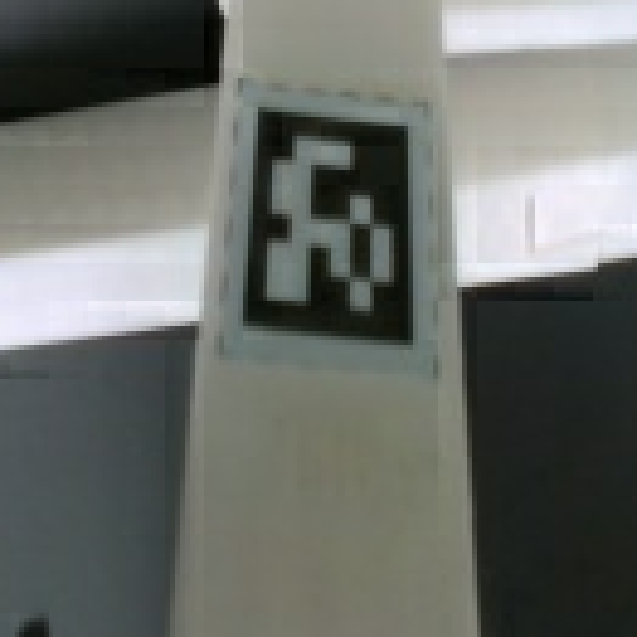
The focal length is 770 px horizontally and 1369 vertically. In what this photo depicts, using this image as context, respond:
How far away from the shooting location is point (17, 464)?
0.302 m

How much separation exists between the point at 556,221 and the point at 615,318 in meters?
0.072

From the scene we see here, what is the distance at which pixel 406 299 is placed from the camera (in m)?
0.094

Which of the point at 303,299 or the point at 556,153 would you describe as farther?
the point at 556,153

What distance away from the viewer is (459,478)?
3.39 inches

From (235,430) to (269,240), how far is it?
16mm

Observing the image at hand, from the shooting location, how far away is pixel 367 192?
0.100 meters

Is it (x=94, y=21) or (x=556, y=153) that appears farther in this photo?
(x=94, y=21)

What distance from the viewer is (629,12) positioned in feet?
0.515

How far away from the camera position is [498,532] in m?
0.301

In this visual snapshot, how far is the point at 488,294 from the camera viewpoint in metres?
0.240

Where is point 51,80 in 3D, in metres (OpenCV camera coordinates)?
(-0.074, -0.037, 0.213)

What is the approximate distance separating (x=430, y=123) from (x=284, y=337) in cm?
2.9

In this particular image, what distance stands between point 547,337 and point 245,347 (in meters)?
0.177

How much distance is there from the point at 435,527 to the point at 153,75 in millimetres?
147

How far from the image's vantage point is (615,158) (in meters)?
0.172

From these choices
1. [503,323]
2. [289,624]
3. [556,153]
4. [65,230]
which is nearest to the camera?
[289,624]

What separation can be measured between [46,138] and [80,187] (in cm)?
1.8

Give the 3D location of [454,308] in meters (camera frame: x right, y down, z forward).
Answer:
(0.017, -0.001, 0.095)

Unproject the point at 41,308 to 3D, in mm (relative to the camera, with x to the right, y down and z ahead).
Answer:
(-74, -1, 206)

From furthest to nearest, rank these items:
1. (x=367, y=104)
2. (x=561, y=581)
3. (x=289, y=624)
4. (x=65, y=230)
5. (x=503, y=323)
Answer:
(x=561, y=581) > (x=503, y=323) > (x=65, y=230) > (x=367, y=104) > (x=289, y=624)

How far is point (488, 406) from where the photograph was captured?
10.45 inches

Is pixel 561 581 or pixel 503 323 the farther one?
pixel 561 581
